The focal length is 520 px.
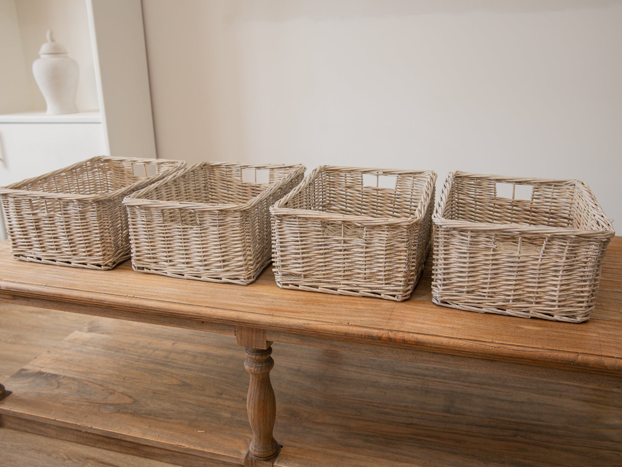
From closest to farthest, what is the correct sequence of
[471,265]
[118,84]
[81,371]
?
[471,265] < [81,371] < [118,84]

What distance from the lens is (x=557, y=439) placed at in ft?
5.74

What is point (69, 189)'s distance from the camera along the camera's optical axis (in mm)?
2030

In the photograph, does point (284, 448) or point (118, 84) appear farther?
point (118, 84)

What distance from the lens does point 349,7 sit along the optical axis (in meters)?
2.46

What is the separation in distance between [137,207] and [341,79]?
1.42 meters

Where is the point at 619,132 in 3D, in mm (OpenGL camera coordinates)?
(1377, 450, -2321)

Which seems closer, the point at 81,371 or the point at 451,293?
the point at 451,293

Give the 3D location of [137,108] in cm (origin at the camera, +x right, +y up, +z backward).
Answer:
(-92, 66, -272)

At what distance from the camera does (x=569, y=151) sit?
94.5 inches

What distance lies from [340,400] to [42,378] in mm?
1186

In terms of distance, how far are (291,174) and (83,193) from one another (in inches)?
35.8

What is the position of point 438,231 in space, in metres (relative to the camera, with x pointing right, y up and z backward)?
(0.33, 0.00, -1.35)

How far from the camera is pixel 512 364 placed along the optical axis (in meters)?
1.26

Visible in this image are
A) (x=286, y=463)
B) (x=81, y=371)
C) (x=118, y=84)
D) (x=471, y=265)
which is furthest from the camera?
(x=118, y=84)

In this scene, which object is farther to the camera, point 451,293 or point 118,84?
point 118,84

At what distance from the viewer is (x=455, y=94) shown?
2459 mm

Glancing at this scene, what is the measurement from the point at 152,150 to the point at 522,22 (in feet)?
6.50

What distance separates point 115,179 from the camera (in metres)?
2.14

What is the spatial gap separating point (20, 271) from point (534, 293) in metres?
1.56

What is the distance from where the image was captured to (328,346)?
137cm

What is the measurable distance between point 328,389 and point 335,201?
2.39 feet

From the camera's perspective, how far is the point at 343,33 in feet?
8.22
